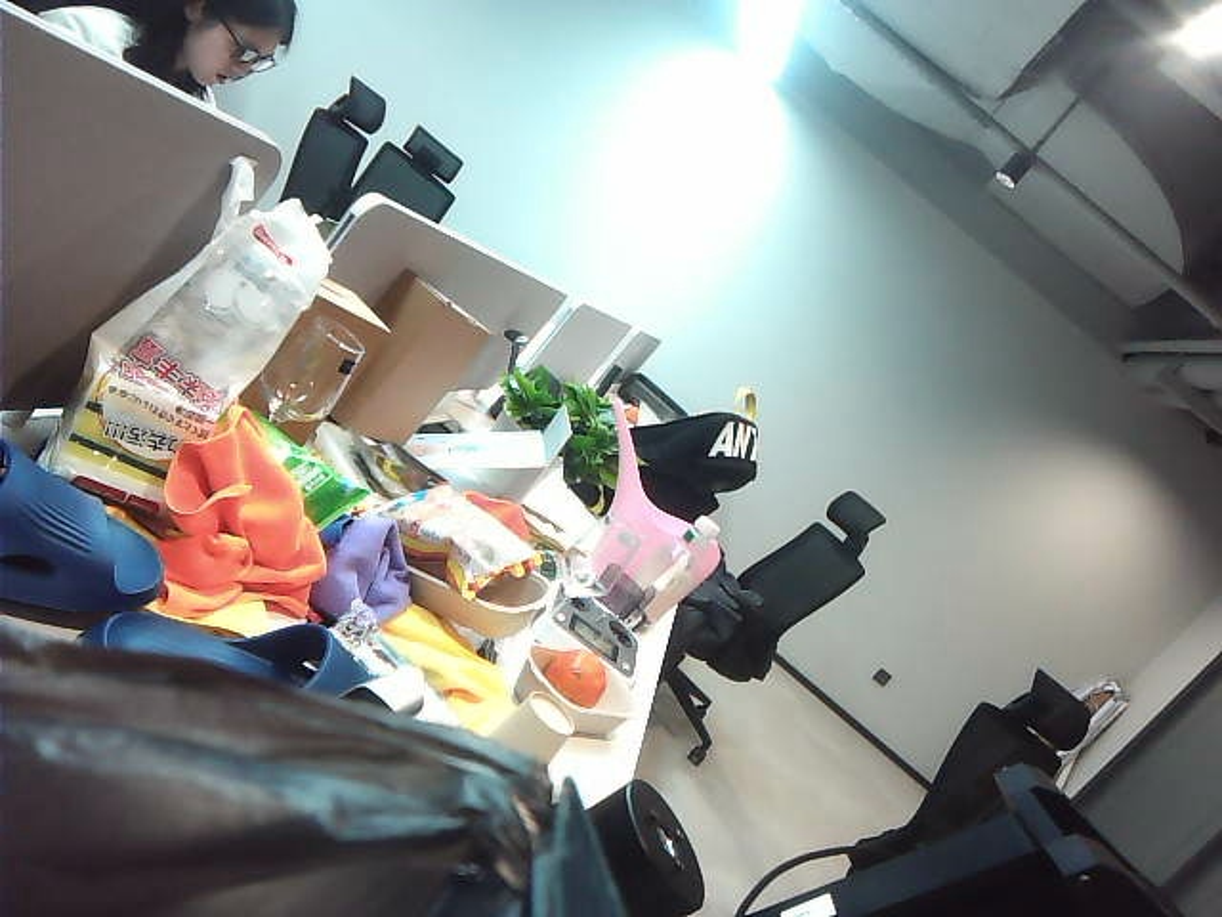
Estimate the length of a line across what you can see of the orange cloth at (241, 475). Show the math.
True size ≈ 17.2 cm
Endpoints: (240, 598), (243, 408)
Apparent size = sqrt((243 - 240)^2 + (598 - 408)^2) = 190 px
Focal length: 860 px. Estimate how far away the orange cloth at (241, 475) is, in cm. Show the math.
Distance from the camera = focal length * true size / apparent size = 860 * 17.2 / 190 = 77.9 cm
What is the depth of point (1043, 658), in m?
5.146
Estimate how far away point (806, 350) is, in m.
5.037
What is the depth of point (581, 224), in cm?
500.7
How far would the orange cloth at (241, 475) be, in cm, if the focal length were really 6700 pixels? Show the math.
Distance from the camera = focal length * true size / apparent size = 6700 * 17.2 / 190 = 606.5 cm
